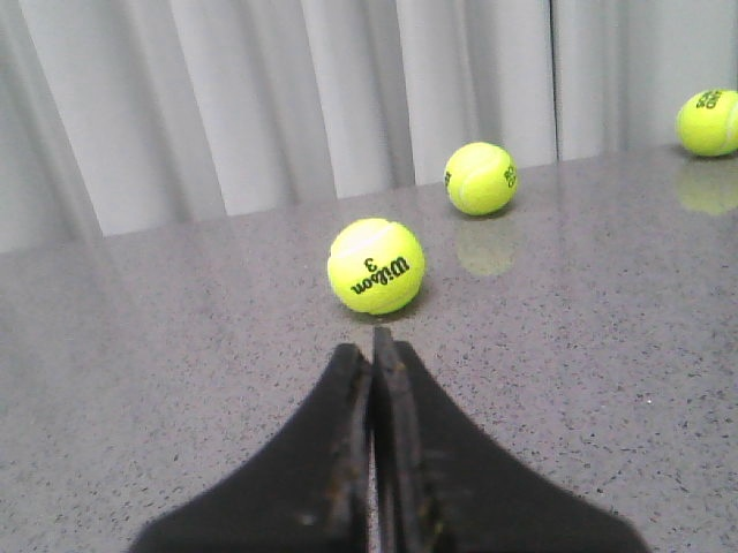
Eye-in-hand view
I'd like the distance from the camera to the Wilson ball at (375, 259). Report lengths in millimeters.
367 mm.
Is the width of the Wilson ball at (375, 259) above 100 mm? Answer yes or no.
No.
